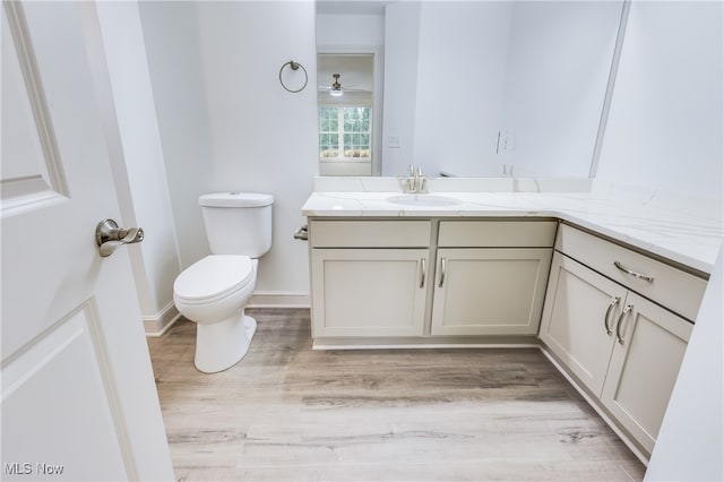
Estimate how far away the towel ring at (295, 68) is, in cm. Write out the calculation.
Edges: (293, 60), (293, 93)
Physical span ≈ 19.0 cm
Apparent span = 93 − 60 = 33 px
Focal length ≈ 330 px
Distance = focal length × physical span / apparent span = 330 × 19.0 / 33 = 190.0 cm
